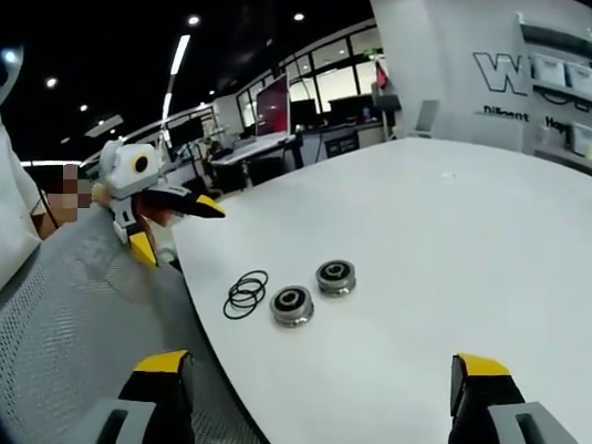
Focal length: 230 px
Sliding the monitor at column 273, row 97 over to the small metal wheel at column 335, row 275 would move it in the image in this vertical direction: down.
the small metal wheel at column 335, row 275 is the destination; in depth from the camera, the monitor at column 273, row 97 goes closer
